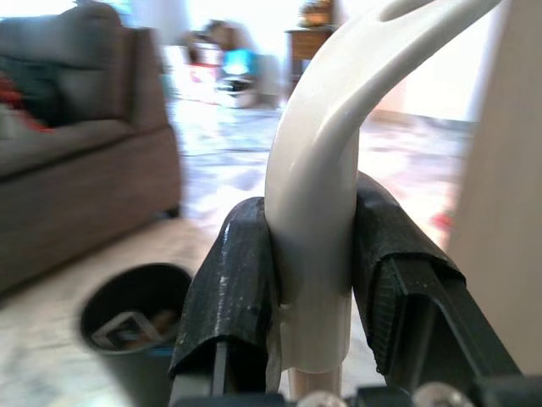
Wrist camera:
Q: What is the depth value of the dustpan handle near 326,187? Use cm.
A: 6.6 cm
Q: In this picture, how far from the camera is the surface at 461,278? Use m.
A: 0.071 m
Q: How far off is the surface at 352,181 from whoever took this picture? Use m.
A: 0.070 m
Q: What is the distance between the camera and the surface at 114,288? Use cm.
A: 86.1 cm
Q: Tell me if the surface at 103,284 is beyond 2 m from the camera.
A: no
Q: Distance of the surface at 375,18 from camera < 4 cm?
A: no
